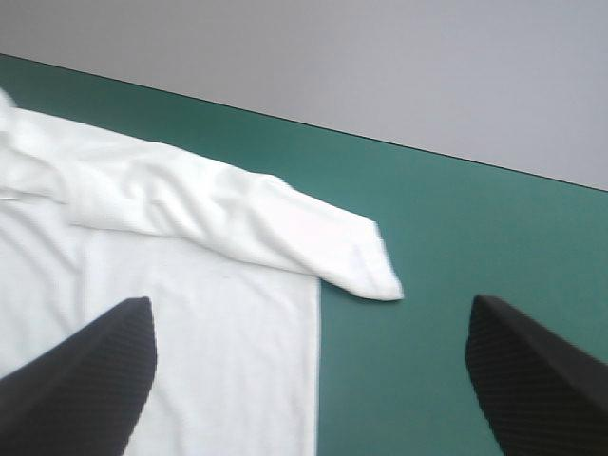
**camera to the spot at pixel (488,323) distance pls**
0.108 metres

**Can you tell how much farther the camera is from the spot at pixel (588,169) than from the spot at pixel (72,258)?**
0.087 metres

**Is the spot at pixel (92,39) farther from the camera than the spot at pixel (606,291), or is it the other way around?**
the spot at pixel (92,39)

